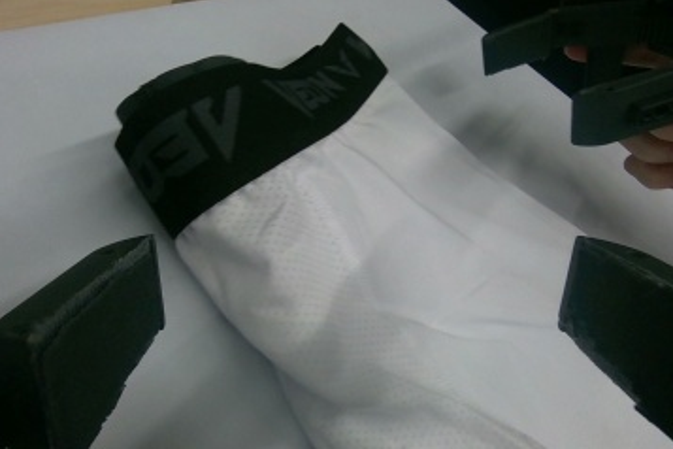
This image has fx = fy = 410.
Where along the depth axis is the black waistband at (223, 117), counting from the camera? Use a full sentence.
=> The depth of the black waistband at (223, 117) is 12.4 cm.
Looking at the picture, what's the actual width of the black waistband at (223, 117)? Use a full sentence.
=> The width across the black waistband at (223, 117) works out to 3.9 cm.
